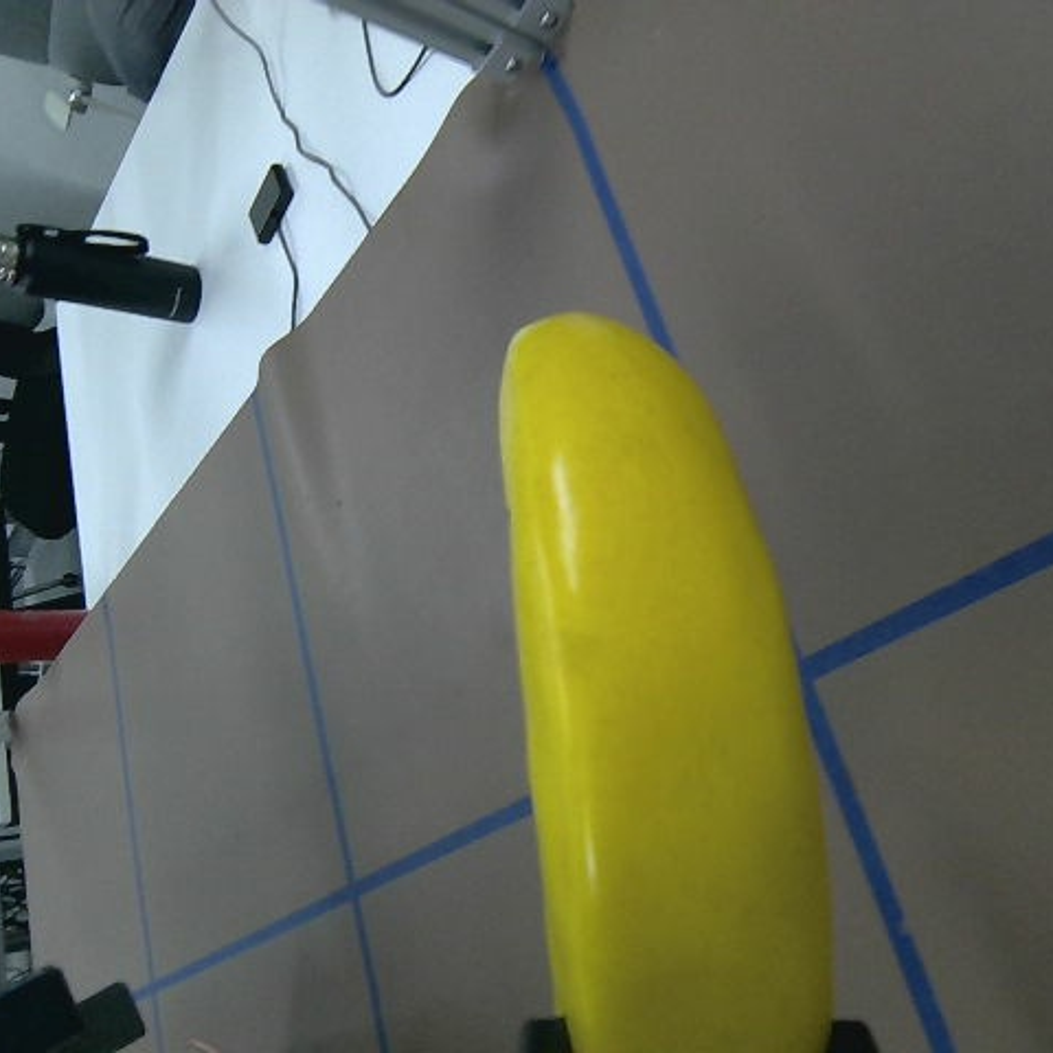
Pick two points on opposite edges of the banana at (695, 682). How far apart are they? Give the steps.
Physical size ≈ 3.4 cm
Edges: (523, 701), (797, 672)
Size in pixels = √((797 - 523)² + (701 - 672)²) = 276 px
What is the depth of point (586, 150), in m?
0.54
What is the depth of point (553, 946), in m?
0.12
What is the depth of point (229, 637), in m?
0.88
